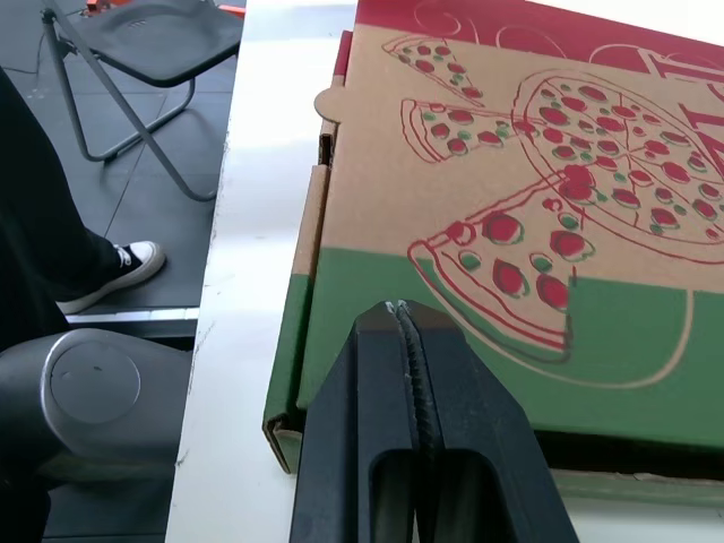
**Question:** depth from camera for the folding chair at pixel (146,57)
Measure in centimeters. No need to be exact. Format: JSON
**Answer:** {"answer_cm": 94}

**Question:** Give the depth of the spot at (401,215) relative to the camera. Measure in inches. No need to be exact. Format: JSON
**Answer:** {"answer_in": 5}

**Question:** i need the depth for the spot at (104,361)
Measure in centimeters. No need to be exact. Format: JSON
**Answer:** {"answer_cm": 31}

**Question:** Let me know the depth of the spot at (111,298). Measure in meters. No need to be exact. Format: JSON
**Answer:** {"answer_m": 0.97}

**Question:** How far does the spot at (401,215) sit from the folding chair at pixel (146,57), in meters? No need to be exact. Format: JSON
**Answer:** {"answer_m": 1.05}

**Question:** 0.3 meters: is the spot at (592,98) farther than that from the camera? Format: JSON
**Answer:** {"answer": false}

